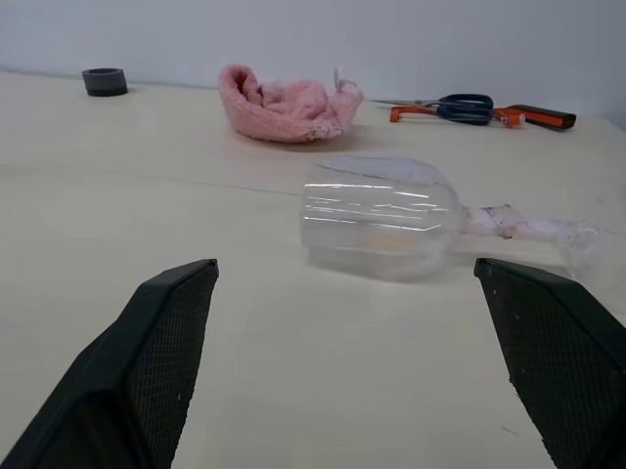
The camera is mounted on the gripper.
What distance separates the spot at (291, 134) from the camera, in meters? 0.415
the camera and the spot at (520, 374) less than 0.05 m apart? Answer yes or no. No.
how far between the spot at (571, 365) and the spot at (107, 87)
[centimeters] 71.9
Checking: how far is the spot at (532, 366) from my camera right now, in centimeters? 7.8
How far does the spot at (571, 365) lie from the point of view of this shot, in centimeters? 6.7
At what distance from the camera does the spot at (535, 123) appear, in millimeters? 570
